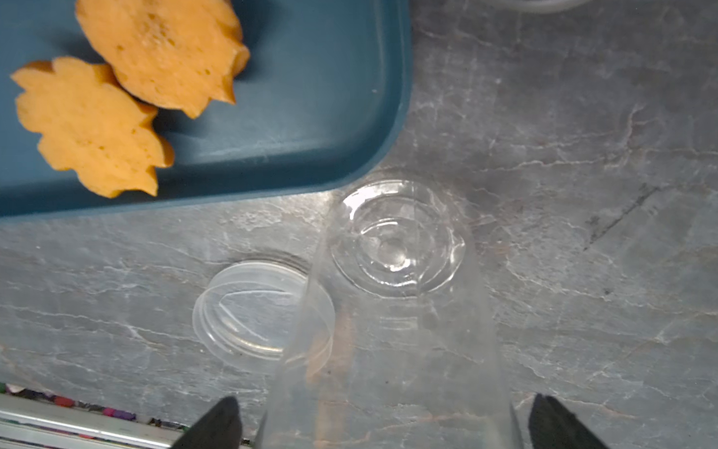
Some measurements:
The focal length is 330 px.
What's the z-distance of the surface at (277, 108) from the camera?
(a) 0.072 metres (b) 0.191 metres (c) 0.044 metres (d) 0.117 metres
d
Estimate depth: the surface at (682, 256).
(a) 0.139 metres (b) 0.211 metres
a
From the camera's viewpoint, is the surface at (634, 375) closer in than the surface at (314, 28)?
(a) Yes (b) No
b
